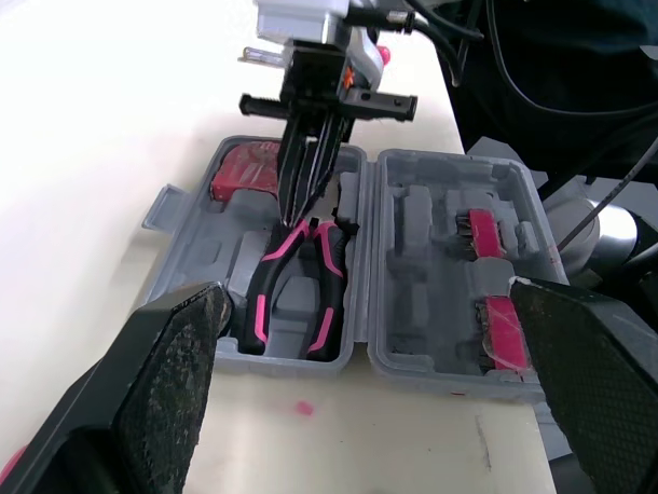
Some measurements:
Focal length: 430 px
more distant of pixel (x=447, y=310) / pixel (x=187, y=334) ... Pixel (x=447, y=310)
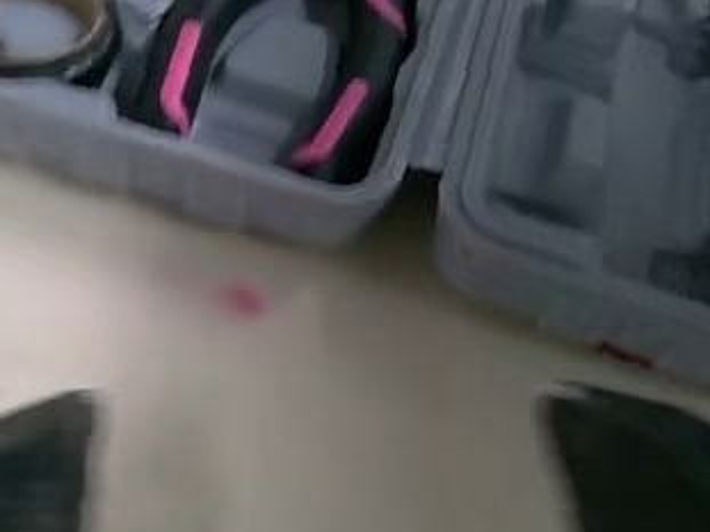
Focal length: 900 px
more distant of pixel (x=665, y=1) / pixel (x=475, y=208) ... Pixel (x=665, y=1)
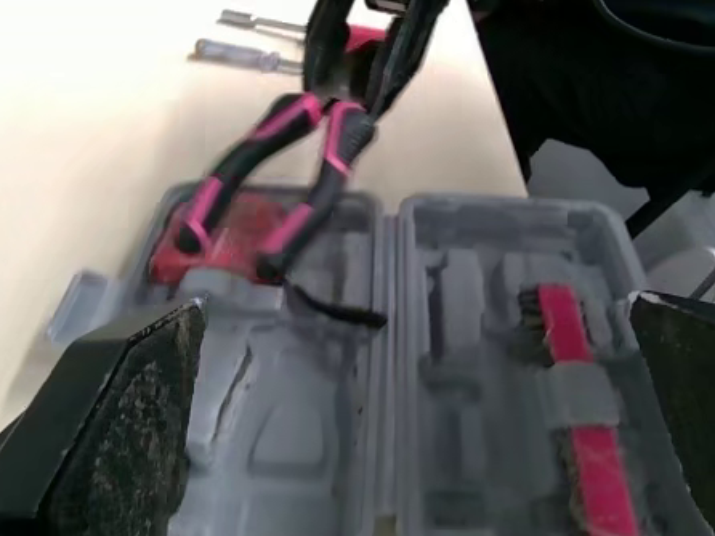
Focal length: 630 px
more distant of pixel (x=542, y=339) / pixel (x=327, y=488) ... Pixel (x=542, y=339)
